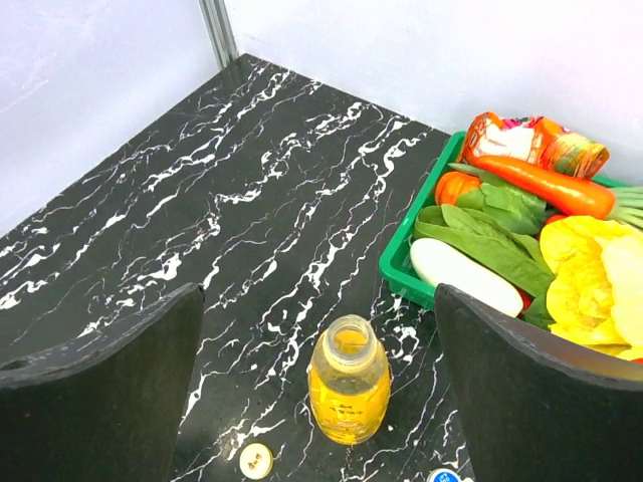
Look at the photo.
[INFO] fingertips to the orange juice bottle along approach axis: 0.3 inches
[INFO] required lateral move for the yellow cap at (x=255, y=459): Left
[INFO] the yellow cap at (x=255, y=459) range from camera: 14.6 inches
[INFO] fingertip-to-orange juice bottle lateral offset: 0.6 inches to the right
